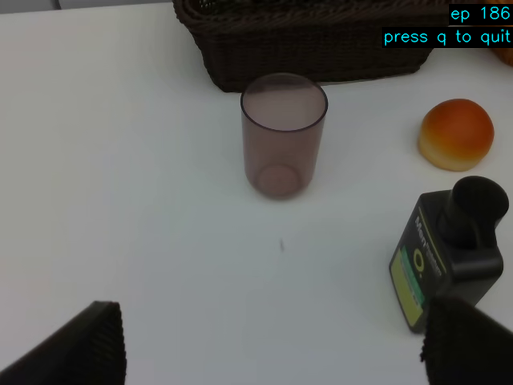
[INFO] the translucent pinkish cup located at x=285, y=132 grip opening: 6 cm
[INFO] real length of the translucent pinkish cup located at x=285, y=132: 11 cm
